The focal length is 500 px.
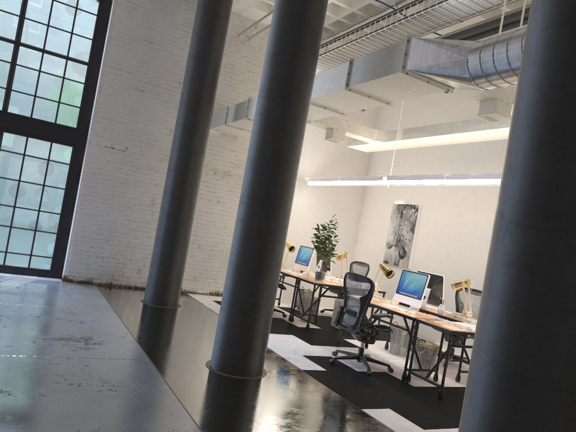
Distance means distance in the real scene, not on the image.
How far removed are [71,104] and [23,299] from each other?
3.53 m

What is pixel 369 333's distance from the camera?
572cm

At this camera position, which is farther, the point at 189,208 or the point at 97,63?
the point at 97,63

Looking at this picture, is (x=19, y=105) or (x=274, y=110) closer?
(x=274, y=110)

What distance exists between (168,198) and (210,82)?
6.14 feet

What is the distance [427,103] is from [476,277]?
11.7ft

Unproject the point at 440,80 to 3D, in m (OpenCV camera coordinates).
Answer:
(1.32, -1.24, 4.32)

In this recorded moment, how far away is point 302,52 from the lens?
477cm

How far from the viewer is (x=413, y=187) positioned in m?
9.43

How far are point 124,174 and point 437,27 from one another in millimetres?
5413

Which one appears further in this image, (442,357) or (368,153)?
(368,153)

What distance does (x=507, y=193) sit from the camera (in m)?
2.23

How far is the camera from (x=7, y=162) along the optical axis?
7886mm

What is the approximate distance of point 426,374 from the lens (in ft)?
19.4

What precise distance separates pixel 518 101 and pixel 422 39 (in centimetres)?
226

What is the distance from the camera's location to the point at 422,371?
18.7ft

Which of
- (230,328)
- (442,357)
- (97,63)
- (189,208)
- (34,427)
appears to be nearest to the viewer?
(34,427)

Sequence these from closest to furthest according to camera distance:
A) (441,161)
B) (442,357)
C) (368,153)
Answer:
(442,357) → (441,161) → (368,153)

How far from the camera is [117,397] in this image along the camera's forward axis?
3.68 metres

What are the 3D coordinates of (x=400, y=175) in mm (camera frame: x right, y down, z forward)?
(1638, -696, 7246)

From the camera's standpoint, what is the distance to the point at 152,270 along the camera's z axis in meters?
7.50

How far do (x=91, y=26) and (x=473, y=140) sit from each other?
6386 mm

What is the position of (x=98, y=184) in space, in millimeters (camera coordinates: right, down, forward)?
(-3135, -643, 8236)
